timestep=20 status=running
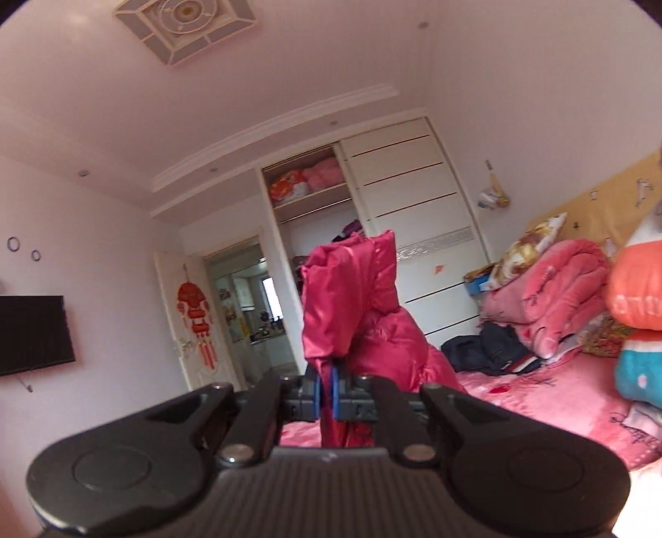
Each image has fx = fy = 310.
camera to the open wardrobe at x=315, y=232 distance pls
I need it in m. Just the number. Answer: 2.8
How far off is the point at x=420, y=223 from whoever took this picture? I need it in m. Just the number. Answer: 2.3
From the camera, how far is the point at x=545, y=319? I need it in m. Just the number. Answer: 0.8
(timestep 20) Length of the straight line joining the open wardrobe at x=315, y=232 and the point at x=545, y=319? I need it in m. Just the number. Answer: 2.2
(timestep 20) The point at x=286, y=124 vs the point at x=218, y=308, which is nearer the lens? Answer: point at x=286, y=124
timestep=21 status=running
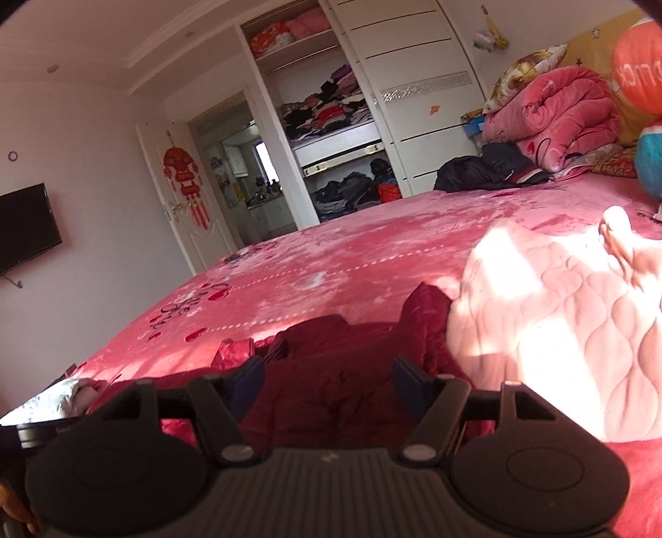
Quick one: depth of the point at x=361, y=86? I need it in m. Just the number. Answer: 1.9
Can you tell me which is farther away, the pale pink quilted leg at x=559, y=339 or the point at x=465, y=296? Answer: point at x=465, y=296
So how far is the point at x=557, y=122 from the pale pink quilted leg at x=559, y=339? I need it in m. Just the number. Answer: 0.9
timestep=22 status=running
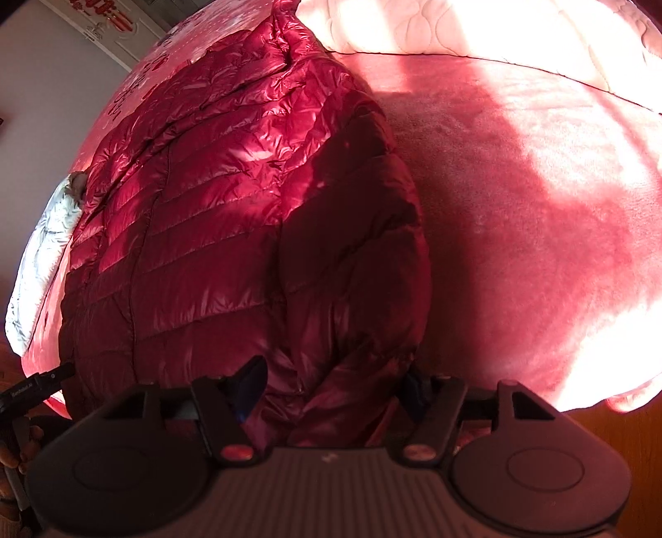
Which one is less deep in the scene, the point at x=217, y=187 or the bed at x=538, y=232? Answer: bed at x=538, y=232
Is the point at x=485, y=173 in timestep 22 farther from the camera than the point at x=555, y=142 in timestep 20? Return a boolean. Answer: false
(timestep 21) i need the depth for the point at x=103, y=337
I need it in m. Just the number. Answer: 1.5
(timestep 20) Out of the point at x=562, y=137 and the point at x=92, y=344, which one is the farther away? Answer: point at x=92, y=344
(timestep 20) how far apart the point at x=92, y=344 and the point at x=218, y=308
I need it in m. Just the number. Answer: 1.6
